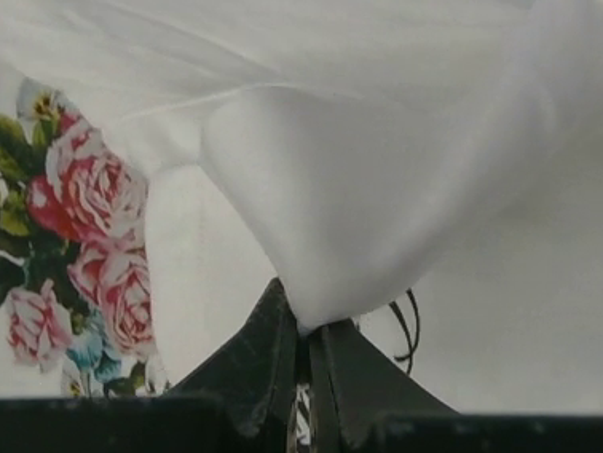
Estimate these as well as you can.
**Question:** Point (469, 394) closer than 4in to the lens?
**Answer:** no

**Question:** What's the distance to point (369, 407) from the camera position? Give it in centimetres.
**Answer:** approx. 7.4cm

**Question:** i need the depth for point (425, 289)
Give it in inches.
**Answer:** approx. 10.1in

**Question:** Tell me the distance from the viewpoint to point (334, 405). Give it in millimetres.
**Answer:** approx. 74mm

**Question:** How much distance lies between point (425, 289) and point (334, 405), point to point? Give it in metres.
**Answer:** approx. 0.189m

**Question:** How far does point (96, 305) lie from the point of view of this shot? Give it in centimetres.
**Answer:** approx. 33.6cm

